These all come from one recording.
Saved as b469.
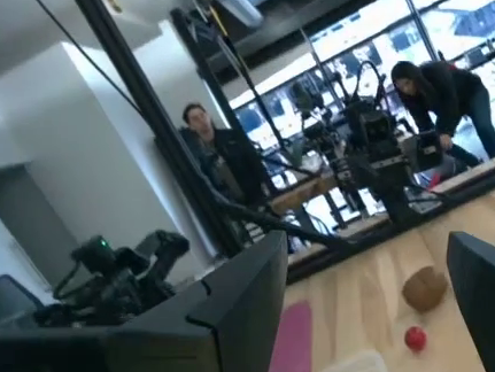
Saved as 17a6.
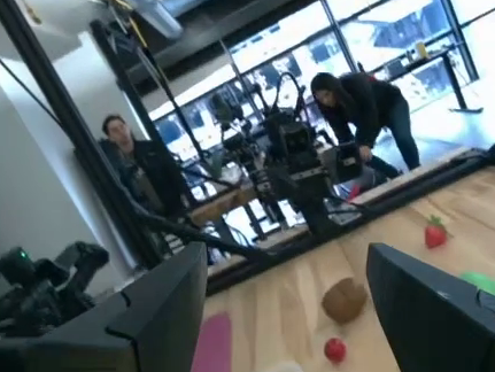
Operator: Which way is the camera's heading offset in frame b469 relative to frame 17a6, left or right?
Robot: left
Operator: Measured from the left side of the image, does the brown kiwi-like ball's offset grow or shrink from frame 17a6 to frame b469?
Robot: grow
